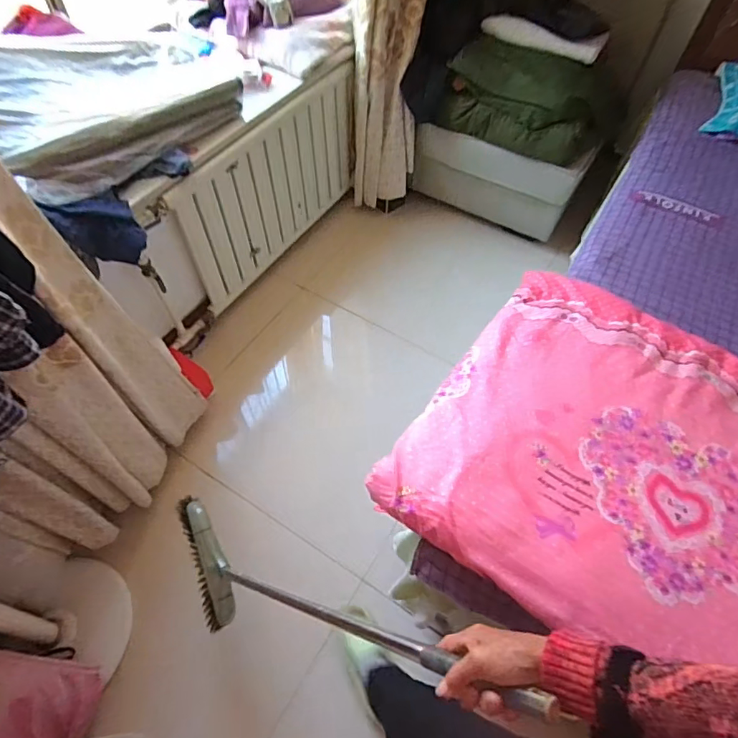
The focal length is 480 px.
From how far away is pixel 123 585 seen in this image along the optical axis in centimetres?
128.0

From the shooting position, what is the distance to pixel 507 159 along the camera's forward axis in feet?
5.88

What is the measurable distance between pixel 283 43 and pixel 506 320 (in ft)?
4.06

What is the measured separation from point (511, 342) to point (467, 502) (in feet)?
1.23

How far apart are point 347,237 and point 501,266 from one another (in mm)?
690

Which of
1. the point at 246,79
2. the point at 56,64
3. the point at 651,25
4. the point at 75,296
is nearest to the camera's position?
the point at 75,296

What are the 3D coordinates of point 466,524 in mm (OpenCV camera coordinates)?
(160, 257, 793)

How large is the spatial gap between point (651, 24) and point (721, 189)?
0.73 metres

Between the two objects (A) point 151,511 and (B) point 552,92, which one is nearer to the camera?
(A) point 151,511

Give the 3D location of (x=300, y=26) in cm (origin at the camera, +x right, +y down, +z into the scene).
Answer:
(-22.5, -112.8, 158.6)

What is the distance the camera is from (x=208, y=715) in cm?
119.2

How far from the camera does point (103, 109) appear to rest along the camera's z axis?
1231mm

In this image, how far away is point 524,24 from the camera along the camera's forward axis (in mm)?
1560

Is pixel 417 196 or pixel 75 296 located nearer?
pixel 75 296

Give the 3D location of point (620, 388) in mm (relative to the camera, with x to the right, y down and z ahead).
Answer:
(485, 38, 931)

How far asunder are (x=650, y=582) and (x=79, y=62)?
69.18 inches

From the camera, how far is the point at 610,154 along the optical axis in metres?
1.92

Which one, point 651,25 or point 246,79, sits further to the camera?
point 651,25

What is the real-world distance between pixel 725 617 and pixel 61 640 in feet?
4.61

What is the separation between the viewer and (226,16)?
62.74 inches

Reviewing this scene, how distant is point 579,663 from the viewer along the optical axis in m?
0.43

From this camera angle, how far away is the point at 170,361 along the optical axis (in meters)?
1.36

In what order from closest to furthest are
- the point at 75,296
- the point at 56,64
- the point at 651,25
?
the point at 75,296 < the point at 56,64 < the point at 651,25
